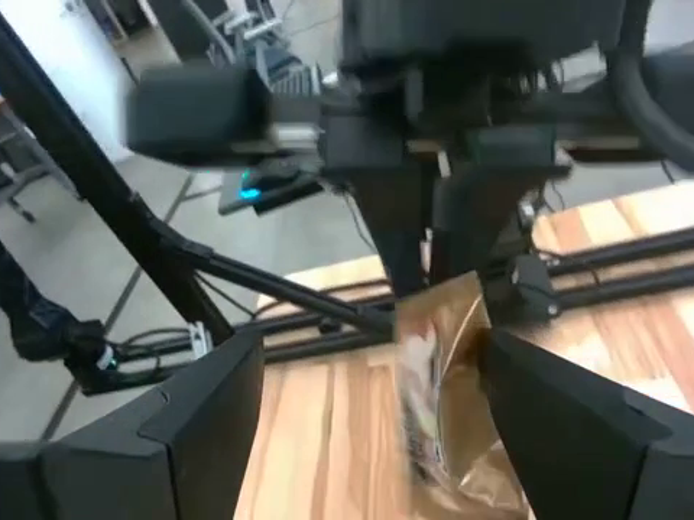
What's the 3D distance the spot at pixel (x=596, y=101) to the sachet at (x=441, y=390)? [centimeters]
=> ~10.4 centimeters
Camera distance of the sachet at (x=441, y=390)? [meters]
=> ~0.112 meters
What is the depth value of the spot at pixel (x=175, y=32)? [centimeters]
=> ~342.6 centimeters
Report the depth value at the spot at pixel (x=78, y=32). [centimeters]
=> ~359.1 centimeters
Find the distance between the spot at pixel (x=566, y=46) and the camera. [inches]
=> ~4.2 inches
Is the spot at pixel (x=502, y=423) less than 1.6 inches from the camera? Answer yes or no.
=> no
